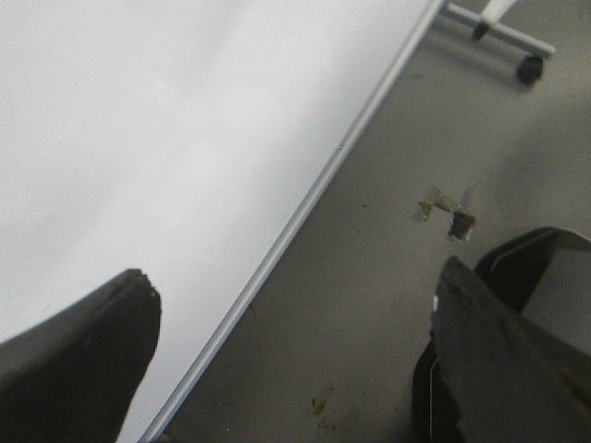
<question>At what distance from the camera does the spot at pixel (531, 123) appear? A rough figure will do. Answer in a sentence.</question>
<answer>The spot at pixel (531, 123) sits 110 cm from the camera.</answer>
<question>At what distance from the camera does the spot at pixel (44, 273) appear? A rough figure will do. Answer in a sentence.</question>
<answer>The spot at pixel (44, 273) sits 32 cm from the camera.</answer>
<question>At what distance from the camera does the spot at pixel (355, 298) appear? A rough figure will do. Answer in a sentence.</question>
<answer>The spot at pixel (355, 298) sits 106 cm from the camera.</answer>
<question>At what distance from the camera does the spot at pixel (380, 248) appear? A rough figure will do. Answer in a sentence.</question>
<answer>The spot at pixel (380, 248) sits 108 cm from the camera.</answer>
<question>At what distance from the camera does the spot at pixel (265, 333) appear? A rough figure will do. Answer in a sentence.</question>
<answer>The spot at pixel (265, 333) sits 107 cm from the camera.</answer>
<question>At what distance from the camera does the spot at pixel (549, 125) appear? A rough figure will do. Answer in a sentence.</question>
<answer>The spot at pixel (549, 125) sits 109 cm from the camera.</answer>
